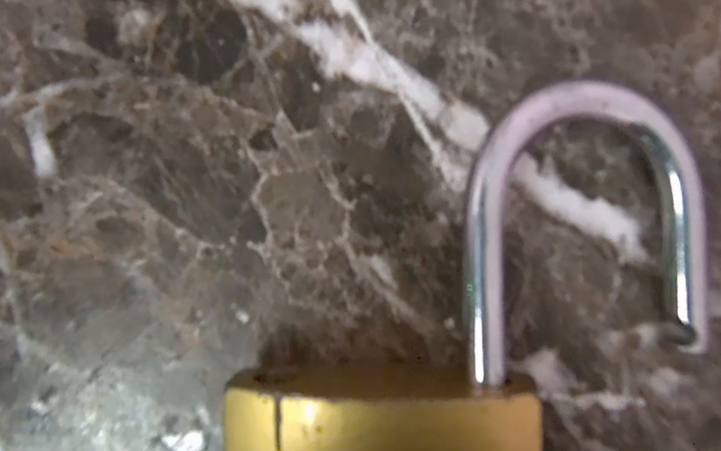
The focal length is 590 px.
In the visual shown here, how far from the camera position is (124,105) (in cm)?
10.2

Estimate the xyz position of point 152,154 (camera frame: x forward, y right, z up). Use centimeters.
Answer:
(10.3, -3.6, 1.2)

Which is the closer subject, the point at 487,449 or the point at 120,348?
the point at 487,449

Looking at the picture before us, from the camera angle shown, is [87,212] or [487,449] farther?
[87,212]

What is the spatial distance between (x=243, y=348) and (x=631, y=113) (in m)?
0.07

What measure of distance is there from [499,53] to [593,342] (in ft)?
0.16

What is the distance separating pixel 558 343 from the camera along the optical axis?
0.324 feet

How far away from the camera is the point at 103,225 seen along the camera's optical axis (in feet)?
0.34

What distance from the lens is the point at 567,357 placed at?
3.89 inches

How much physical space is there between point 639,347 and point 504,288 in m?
0.03

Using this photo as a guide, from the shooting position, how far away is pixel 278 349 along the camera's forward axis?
103mm

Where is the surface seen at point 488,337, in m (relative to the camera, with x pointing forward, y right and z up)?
(0.091, 0.020, -0.016)

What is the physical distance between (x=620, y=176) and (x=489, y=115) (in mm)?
23

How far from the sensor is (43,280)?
0.347 ft

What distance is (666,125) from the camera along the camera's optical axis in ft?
0.30

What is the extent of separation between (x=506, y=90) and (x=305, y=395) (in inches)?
2.17

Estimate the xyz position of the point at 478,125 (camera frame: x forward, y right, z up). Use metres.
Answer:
(0.097, 0.020, 0.016)

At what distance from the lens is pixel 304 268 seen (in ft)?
0.33

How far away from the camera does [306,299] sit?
0.335 feet

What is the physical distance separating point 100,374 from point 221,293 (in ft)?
0.08
